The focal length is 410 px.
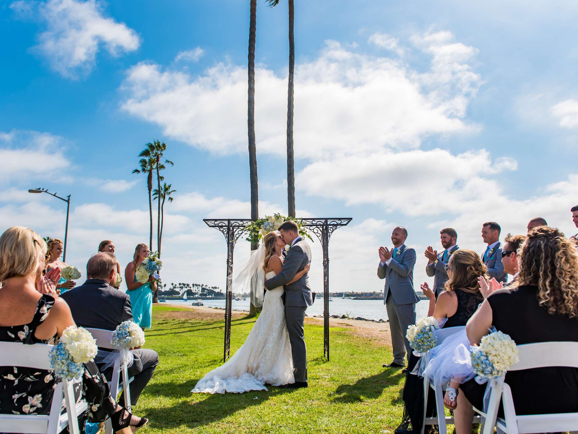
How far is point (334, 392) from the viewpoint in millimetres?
5454

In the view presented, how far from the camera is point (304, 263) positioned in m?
6.21

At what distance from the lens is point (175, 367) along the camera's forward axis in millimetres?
7230

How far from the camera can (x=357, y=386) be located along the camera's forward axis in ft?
19.0

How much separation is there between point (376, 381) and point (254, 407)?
2092 millimetres

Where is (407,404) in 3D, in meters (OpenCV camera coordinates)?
(1.09, 1.73, 3.84)

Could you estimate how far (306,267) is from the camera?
6233 mm

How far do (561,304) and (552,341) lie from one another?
0.74ft

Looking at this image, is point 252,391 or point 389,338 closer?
point 252,391

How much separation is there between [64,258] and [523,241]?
23053mm

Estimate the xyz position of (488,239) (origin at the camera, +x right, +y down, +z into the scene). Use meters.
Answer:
(2.95, 0.34, 6.20)

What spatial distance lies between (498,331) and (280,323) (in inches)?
160

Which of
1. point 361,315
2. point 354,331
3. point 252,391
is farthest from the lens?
point 361,315

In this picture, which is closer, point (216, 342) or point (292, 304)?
point (292, 304)

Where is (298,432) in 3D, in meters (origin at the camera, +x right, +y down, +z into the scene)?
(0.09, 2.07, 3.99)

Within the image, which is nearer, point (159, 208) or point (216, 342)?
point (216, 342)

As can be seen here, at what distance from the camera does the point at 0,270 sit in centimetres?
265

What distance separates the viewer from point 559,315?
2.57 m

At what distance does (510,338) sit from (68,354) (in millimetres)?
2664

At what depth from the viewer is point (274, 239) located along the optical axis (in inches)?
252

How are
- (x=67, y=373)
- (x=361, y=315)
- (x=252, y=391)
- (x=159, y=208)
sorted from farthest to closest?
(x=159, y=208) → (x=361, y=315) → (x=252, y=391) → (x=67, y=373)

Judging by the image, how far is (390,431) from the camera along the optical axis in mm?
3983

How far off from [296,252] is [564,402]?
3947 mm
